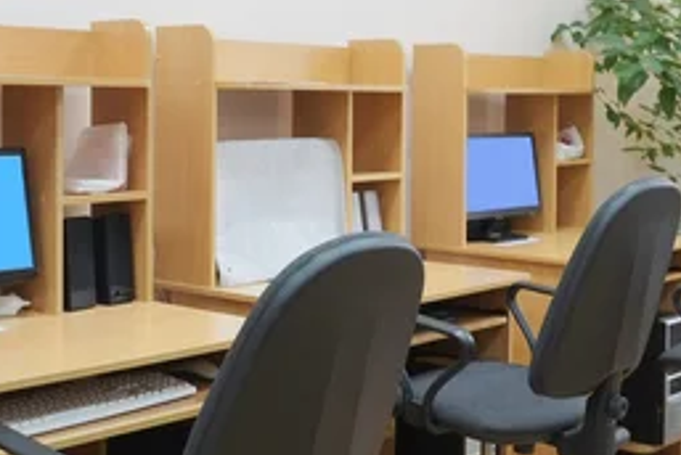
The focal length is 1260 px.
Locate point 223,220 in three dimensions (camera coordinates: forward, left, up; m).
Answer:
(3.35, 0.31, 0.02)

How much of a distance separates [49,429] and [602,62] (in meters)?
2.94

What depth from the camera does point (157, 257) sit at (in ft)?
11.0

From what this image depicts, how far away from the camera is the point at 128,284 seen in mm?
3034

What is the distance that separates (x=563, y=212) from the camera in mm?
4785

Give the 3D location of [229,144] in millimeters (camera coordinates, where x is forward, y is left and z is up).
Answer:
(3383, 301, 226)

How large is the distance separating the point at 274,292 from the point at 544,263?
2229 mm

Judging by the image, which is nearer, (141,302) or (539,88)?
(141,302)

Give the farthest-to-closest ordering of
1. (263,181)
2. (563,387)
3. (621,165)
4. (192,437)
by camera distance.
(621,165), (263,181), (563,387), (192,437)

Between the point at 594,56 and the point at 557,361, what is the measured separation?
2.25m

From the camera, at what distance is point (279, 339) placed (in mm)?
1720

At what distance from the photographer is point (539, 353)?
271 centimetres

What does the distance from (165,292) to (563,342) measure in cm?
113

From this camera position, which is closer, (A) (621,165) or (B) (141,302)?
(B) (141,302)

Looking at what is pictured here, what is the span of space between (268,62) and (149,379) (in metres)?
1.24

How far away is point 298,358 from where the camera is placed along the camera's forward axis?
1.75m

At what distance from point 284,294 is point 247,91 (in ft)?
6.48

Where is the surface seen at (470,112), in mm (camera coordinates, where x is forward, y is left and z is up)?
(4556, -469, 418)

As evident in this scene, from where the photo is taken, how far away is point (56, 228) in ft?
9.31

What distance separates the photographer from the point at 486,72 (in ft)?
14.0

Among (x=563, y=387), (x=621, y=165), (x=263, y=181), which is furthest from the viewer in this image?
(x=621, y=165)

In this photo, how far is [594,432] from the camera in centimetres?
288

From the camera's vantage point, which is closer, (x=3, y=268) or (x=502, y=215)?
(x=3, y=268)
